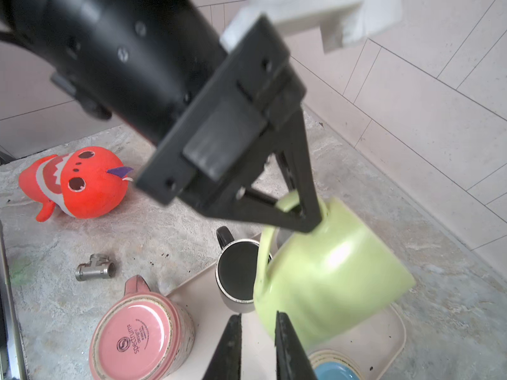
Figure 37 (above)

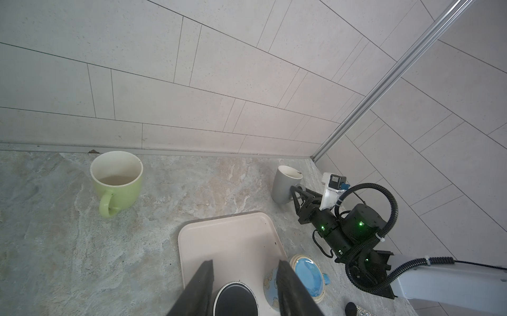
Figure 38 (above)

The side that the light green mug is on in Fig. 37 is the right.
